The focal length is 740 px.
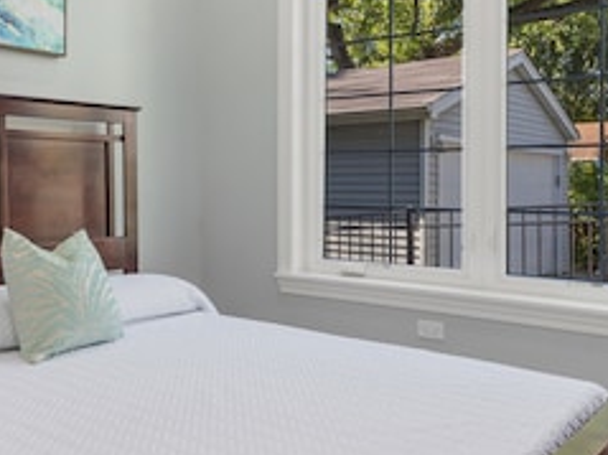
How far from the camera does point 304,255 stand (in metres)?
3.92

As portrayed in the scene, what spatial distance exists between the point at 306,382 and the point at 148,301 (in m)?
0.97

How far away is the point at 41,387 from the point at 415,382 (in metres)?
1.03

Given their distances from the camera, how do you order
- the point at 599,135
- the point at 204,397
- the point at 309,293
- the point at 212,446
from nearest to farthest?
the point at 212,446 → the point at 204,397 → the point at 599,135 → the point at 309,293

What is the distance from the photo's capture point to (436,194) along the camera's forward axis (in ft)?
11.6

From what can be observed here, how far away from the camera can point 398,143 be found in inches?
144

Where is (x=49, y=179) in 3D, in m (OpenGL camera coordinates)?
(-1.15, 0.22, -3.20)

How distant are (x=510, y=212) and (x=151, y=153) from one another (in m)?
1.80

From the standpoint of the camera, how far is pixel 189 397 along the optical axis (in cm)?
194

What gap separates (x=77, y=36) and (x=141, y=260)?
1189 millimetres

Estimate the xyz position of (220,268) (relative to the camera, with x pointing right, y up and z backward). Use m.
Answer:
(-0.49, -0.22, -4.16)

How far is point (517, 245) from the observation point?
3.37 m

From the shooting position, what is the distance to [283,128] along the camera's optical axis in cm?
384

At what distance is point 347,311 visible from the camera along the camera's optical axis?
3.74 meters

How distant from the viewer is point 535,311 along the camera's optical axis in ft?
10.6

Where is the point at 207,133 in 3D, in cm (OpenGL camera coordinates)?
(-57, 54, -417)

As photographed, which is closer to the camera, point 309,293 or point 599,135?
point 599,135

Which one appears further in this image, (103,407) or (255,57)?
(255,57)

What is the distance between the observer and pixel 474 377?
2199 mm

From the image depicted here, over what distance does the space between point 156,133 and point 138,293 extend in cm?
128

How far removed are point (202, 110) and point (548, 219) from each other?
1925mm

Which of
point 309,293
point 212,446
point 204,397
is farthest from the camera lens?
point 309,293

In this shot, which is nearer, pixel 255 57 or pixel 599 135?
pixel 599 135
